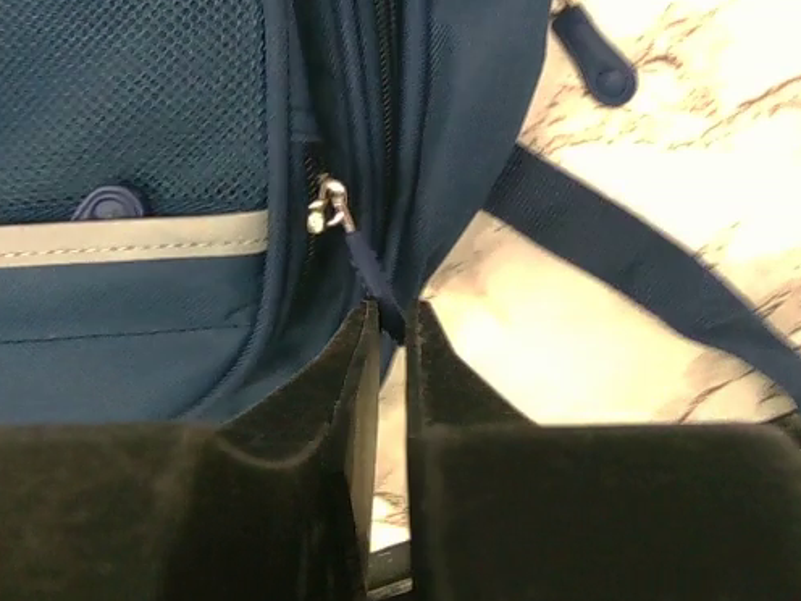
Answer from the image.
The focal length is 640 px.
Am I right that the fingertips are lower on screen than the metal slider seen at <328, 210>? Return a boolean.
True.
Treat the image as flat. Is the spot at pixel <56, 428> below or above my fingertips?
In the image, the spot at pixel <56, 428> is below the fingertips.
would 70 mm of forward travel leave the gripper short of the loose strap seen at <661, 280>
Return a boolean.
False
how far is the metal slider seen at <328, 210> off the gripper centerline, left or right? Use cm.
Taken left-right from the claw, the metal slider seen at <328, 210> is located 1.6 cm to the left.
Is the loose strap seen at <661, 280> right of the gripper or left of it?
The loose strap seen at <661, 280> is positioned to the gripper's right.
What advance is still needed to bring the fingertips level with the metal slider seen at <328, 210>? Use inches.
Along the tool axis, the metal slider seen at <328, 210> sits beyond the tool tip by 0.7 in.
